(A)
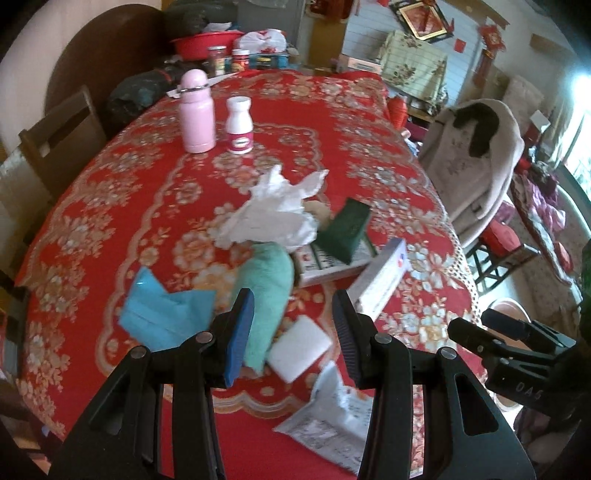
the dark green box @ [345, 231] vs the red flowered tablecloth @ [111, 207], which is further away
The red flowered tablecloth
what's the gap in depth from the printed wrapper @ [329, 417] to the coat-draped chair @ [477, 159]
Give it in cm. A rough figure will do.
45 centimeters
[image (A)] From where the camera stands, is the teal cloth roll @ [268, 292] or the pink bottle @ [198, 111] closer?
The teal cloth roll
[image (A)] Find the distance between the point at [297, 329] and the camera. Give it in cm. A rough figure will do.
20 centimeters
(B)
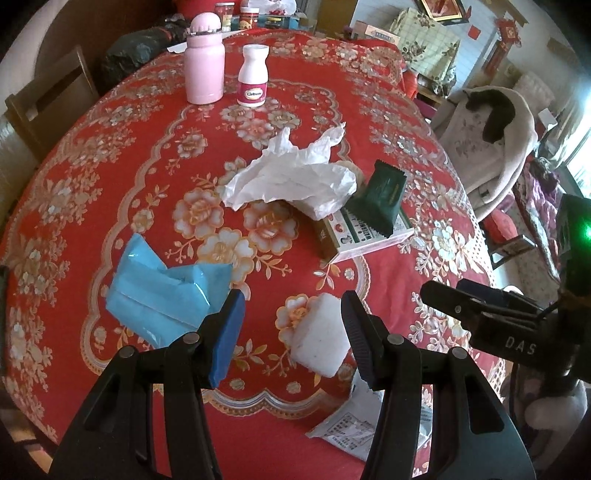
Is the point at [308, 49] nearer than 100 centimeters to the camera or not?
Yes
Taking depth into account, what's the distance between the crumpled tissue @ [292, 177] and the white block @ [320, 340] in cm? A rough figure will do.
14 centimeters
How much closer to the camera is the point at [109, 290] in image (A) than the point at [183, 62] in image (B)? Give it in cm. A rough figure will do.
22 centimeters
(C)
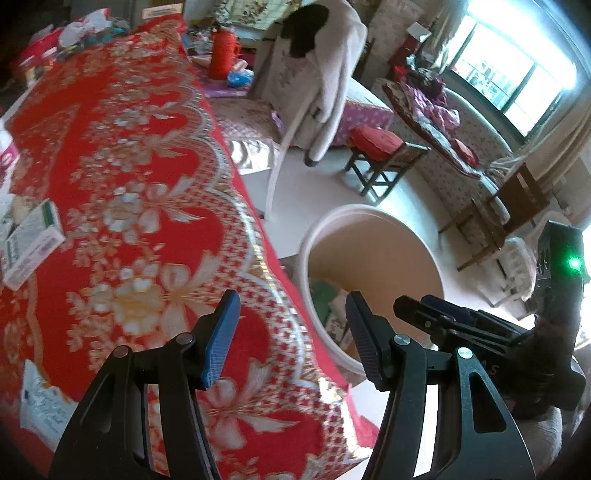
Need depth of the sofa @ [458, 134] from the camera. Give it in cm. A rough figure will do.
187 centimeters
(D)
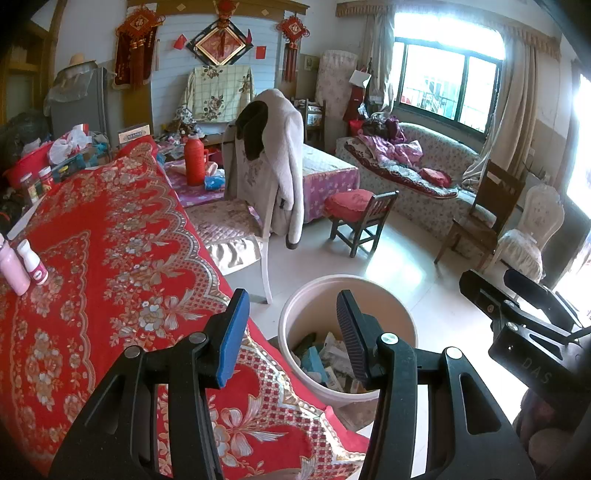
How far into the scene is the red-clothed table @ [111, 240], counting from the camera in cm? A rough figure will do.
42 centimeters
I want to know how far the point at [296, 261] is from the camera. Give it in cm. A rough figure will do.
152 centimeters
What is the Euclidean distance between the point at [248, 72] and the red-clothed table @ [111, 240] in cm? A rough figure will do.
289 centimeters
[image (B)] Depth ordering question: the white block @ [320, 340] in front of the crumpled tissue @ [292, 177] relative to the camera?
Yes
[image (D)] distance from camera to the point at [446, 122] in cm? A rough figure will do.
225 centimeters
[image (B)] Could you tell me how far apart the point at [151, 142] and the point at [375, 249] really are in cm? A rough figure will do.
33 centimeters
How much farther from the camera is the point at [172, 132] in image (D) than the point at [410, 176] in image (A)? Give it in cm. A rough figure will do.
174 centimeters
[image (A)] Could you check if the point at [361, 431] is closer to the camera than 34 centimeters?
Yes
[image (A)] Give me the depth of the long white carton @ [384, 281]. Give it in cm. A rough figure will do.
24 centimeters
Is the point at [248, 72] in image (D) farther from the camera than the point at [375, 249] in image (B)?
Yes
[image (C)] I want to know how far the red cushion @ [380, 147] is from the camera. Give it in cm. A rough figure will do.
119 centimeters
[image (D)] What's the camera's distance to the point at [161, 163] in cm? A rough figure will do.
93 centimeters
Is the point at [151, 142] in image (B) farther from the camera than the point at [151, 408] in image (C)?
Yes
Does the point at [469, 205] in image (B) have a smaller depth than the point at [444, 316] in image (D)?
Yes
